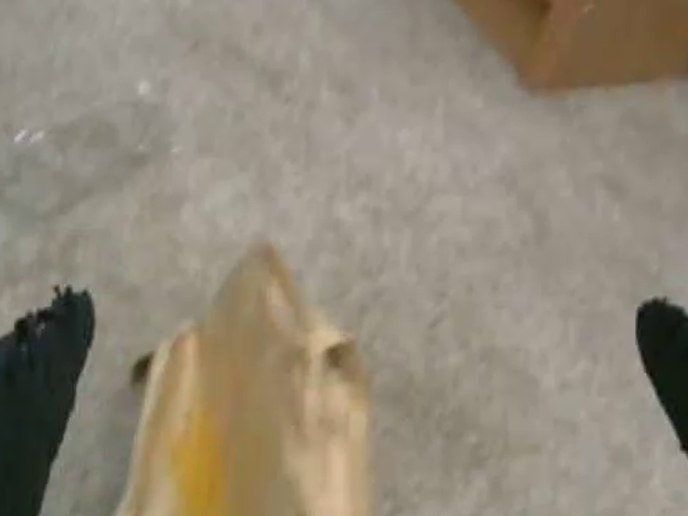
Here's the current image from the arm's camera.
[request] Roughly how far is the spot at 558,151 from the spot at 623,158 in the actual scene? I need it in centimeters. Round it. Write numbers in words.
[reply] eight centimetres
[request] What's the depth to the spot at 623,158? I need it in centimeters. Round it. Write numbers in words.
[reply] sixty-two centimetres
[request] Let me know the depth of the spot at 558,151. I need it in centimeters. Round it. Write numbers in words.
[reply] fifty-seven centimetres
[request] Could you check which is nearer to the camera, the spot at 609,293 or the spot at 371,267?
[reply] the spot at 371,267
